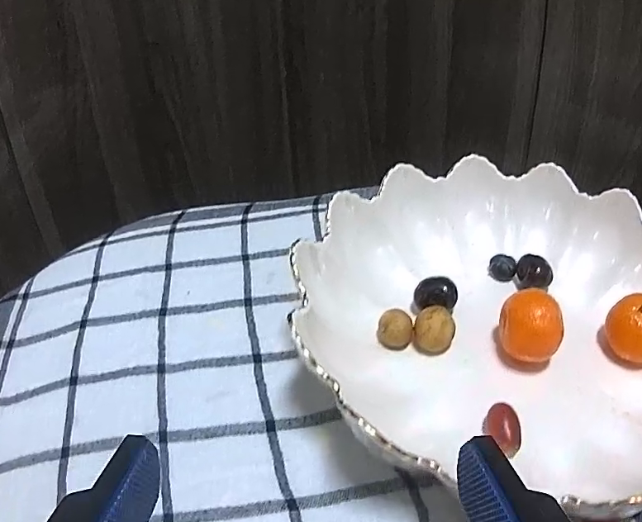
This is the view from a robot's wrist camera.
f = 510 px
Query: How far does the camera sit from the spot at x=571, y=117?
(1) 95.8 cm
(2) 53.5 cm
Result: 2
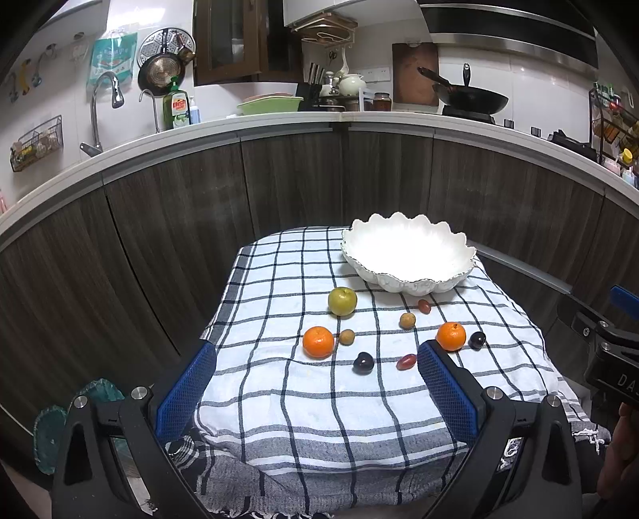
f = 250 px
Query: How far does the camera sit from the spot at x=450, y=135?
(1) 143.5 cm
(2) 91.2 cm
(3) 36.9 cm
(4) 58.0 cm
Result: 4
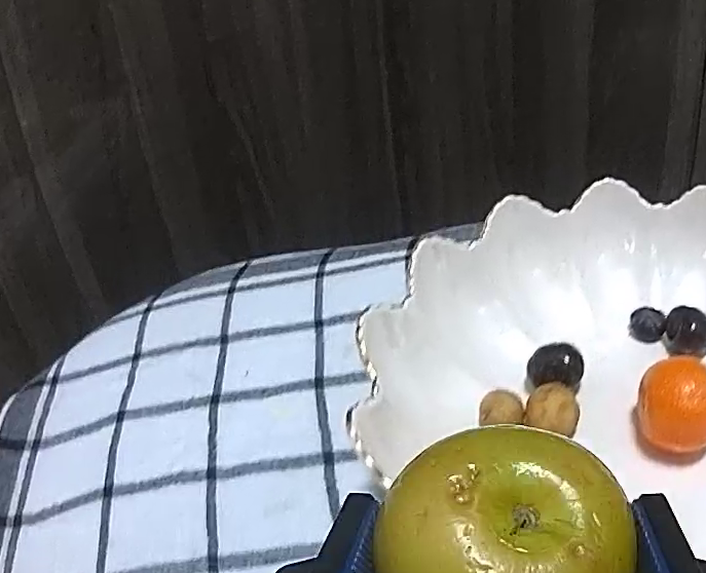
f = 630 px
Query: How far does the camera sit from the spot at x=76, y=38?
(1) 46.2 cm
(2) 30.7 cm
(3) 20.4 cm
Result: 1
